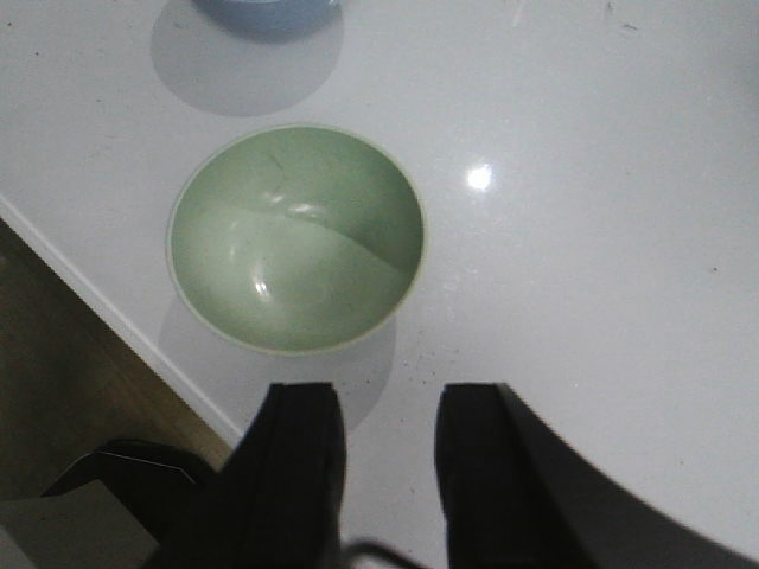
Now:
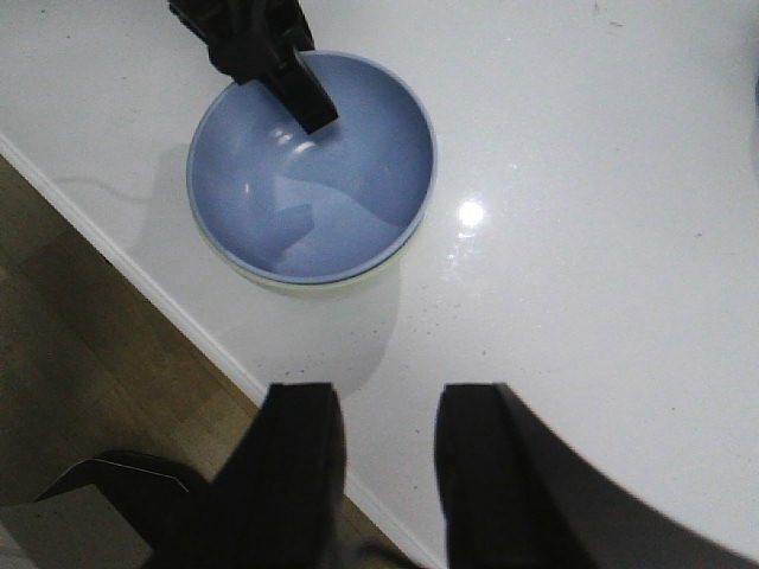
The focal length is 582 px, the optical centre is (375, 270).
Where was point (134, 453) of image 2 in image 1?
[140, 442]
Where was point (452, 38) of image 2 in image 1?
[453, 60]
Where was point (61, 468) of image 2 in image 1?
[68, 457]
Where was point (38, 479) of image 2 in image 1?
[46, 468]
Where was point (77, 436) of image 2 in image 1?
[83, 425]
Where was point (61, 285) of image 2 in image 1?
hidden
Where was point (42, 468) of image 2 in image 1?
[49, 457]
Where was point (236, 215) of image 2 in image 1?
[222, 280]
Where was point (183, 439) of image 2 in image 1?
[187, 427]
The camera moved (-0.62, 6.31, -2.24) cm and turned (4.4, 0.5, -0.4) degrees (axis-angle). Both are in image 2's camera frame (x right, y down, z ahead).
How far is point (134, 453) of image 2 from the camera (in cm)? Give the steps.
In image 1: (140, 442)
Lens distortion: small
Without the rotation = (140, 442) rotated by (-4.4, -0.5, 0.4) degrees = (126, 491)
Disparity in y = 491 - 453 = 38 px
Pixels from centre = 491 - 270 = 221 px
Depth = (focal length * move down - pixels from centre * move ahead) / disparity = (582 * 6.31 - 221 * (-2.24)) / 38 = (3672.42 - (-495.04)) / 38 = 4167.46 / 38 = 109.7 cm
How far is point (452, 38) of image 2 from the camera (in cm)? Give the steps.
In image 1: (453, 60)
Lens distortion: small
Without the rotation = (453, 60) rotated by (-4.4, -0.5, 0.4) degrees = (447, 110)
Disparity in y = 110 - 38 = 72 px
Pixels from centre = 110 - 270 = -160 px
Depth = (focal length * move down - pixels from centre * move ahead) / disparity = (582 * 6.31 - (-160) * (-2.24)) / 72 = (3672.42 - 358.4) / 72 = 3314.02 / 72 = 46.0 cm
